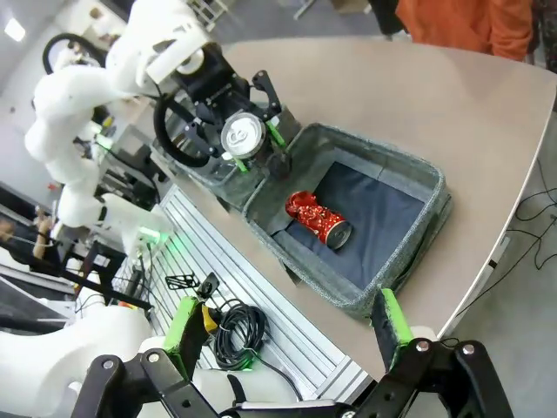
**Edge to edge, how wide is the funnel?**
Not in the image

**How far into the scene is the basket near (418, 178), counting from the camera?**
440 millimeters

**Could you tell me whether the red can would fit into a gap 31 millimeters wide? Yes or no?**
No

